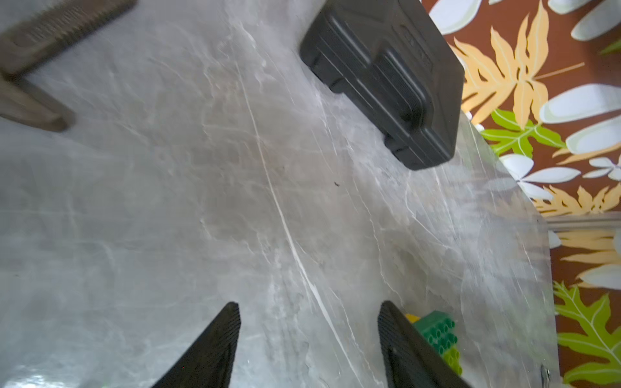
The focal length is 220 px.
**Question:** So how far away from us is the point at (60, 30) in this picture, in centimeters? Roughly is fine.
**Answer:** 14 centimetres

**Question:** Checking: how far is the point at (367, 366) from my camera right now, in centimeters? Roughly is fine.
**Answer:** 24 centimetres

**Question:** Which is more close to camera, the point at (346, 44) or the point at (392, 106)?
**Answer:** the point at (346, 44)

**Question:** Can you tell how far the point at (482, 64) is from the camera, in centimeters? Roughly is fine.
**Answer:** 43 centimetres

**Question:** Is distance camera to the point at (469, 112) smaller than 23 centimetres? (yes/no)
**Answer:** no

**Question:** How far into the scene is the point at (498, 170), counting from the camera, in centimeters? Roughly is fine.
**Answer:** 54 centimetres

